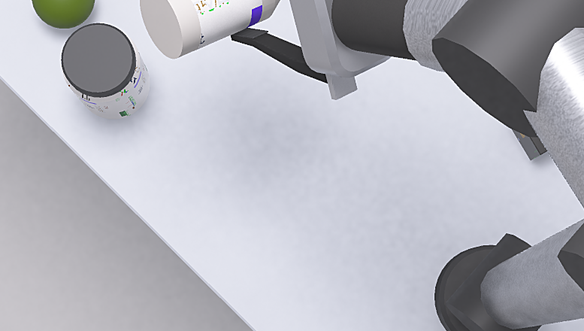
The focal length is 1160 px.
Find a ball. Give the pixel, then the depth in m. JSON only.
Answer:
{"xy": [63, 1], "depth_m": 1.025}

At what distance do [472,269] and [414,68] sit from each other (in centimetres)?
19.6

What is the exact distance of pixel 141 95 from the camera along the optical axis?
3.397ft

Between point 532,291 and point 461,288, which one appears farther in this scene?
point 461,288

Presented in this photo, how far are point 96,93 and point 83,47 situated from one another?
41 millimetres

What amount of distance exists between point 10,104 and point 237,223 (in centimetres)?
92.8

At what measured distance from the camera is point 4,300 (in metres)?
1.84

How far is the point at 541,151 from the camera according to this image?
1.03 meters

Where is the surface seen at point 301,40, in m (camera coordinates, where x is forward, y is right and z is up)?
(0.697, 0.006, 0.075)

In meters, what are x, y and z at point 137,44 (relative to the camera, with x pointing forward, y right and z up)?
(1.077, -0.144, 0.113)

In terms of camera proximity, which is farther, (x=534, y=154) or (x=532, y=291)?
(x=534, y=154)

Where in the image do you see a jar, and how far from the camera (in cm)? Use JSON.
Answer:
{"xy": [105, 71], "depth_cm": 95.6}

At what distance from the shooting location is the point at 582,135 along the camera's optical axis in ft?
1.69

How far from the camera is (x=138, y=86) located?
1.00 metres

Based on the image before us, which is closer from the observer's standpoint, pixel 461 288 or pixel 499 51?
pixel 499 51

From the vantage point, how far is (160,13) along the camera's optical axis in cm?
77.3

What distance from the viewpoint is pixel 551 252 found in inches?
25.73

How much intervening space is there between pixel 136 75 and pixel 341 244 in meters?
0.24

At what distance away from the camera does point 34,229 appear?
185.5cm
